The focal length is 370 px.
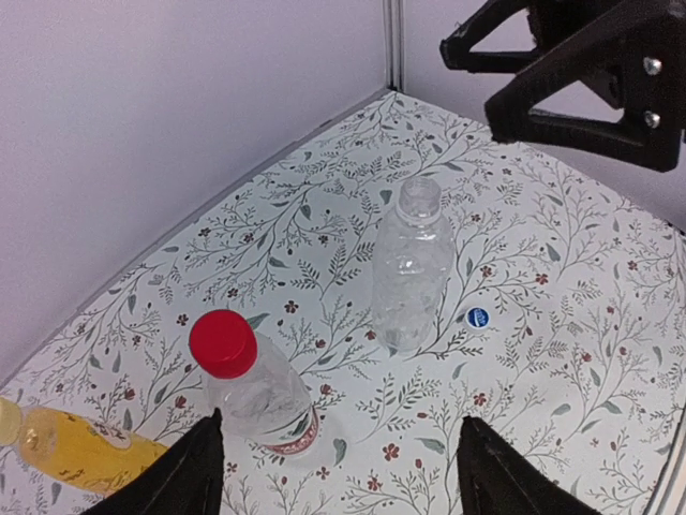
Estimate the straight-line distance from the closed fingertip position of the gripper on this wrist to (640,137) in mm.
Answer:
146

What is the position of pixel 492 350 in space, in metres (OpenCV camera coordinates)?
(0.167, 0.106, 0.366)

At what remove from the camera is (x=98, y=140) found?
1.263ft

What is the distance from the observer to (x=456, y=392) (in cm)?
34.3

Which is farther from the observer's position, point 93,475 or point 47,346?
point 47,346

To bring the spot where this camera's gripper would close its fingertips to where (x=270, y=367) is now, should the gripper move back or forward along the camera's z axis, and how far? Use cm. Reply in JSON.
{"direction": "forward", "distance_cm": 9.7}

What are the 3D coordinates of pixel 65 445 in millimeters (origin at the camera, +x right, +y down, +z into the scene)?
(-190, 134, 180)

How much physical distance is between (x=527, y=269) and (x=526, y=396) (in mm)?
167

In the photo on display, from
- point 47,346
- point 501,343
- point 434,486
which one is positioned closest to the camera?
point 434,486

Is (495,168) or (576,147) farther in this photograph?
(495,168)

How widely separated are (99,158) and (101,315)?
220mm

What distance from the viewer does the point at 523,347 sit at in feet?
1.191

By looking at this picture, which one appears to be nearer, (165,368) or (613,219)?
(165,368)

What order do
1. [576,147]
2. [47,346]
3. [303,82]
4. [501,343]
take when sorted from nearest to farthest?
1. [576,147]
2. [501,343]
3. [47,346]
4. [303,82]

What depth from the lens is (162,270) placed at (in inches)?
18.93

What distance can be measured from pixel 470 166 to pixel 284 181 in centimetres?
29.9

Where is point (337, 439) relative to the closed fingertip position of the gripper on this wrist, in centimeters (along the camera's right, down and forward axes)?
(-0.3, 13.1, 23.4)

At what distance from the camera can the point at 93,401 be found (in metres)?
0.361

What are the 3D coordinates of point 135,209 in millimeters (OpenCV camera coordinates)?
(-300, -63, 480)

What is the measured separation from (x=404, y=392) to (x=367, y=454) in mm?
75

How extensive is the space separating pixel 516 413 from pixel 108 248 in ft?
1.871

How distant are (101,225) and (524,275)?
22.73 inches

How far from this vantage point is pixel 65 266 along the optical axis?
42.4cm

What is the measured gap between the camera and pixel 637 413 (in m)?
0.288

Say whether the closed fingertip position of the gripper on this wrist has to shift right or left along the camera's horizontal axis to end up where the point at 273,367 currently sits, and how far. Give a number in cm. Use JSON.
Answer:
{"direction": "left", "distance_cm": 3.7}

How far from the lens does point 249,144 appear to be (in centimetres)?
58.4

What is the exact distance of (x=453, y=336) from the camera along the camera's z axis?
1.255 ft
